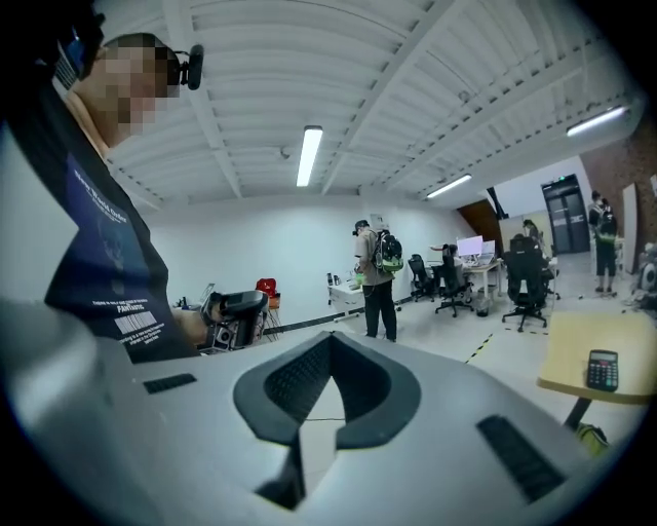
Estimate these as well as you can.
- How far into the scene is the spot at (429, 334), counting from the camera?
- 71.9 inches
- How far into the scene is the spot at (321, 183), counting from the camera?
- 124.6 inches
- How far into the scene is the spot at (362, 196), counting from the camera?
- 137.1 inches
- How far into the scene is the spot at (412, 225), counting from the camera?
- 152.6 inches
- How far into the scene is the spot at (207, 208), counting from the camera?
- 101.1 inches
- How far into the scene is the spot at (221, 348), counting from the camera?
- 8.7 inches
